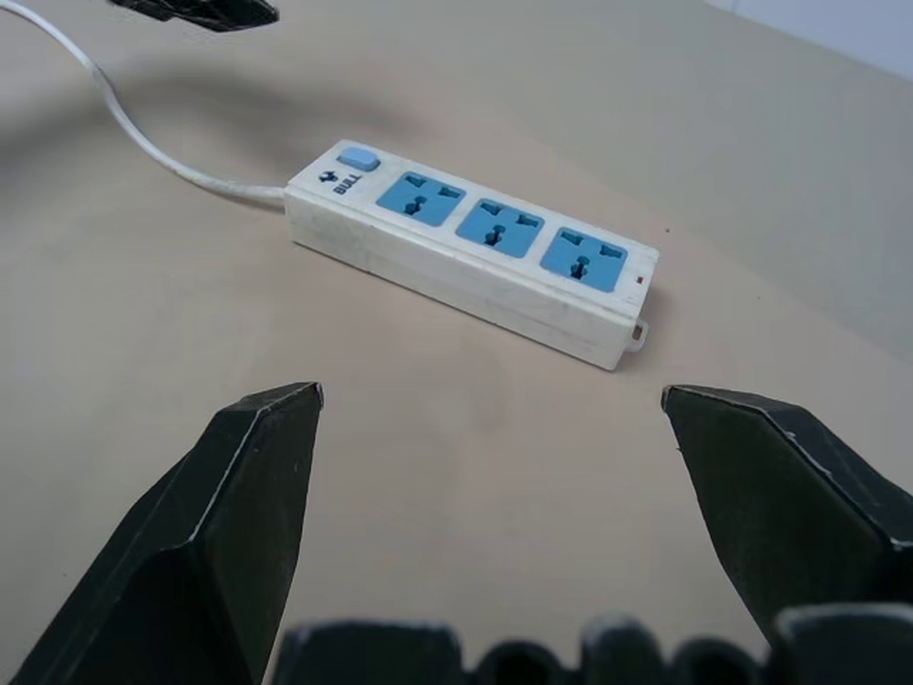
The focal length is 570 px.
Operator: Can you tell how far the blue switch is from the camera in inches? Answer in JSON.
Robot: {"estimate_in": 11.5}
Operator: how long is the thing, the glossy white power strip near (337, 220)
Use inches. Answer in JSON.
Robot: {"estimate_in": 6.9}
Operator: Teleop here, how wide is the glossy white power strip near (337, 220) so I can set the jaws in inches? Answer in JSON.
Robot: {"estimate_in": 2.5}
